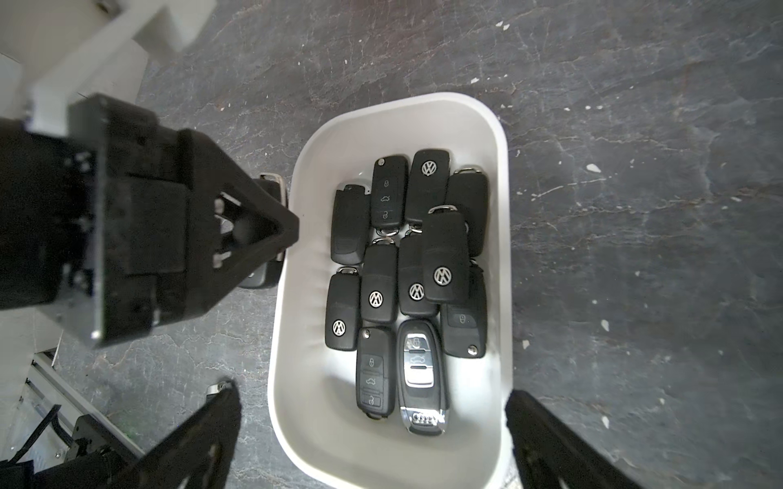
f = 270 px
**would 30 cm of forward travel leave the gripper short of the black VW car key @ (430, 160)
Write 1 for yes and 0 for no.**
0

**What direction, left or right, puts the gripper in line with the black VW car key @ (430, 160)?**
Right.

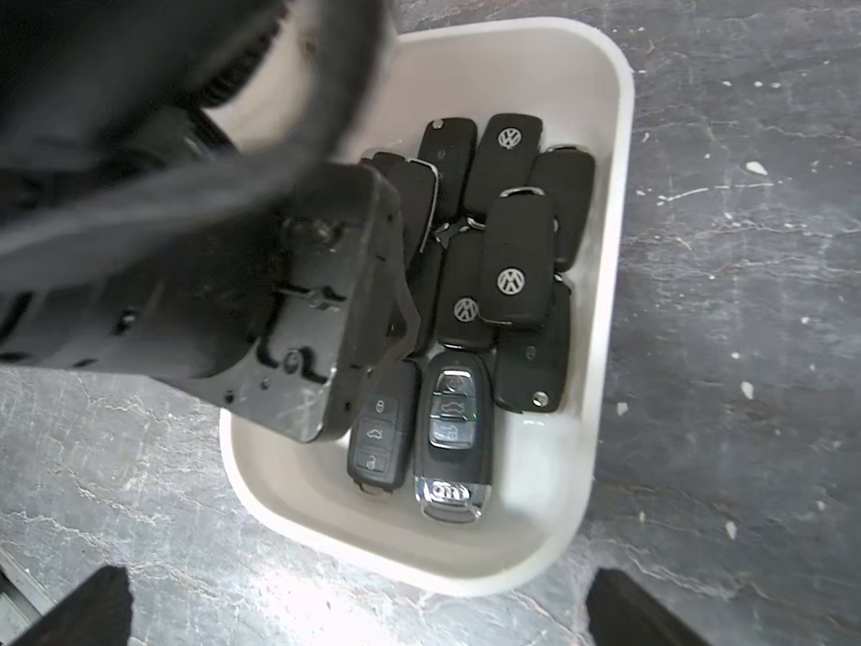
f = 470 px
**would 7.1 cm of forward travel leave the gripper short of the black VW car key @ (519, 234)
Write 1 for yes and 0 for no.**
1

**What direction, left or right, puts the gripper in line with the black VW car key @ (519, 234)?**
Right.

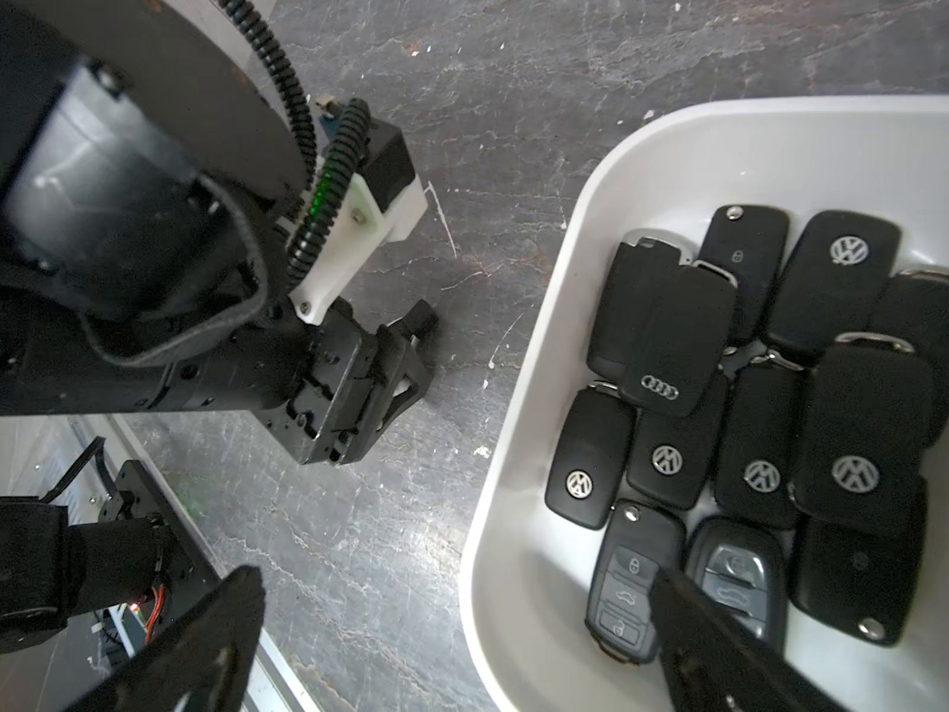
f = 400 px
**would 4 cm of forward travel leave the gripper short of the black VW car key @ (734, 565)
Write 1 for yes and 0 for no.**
1

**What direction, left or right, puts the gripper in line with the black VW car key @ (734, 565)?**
Right.

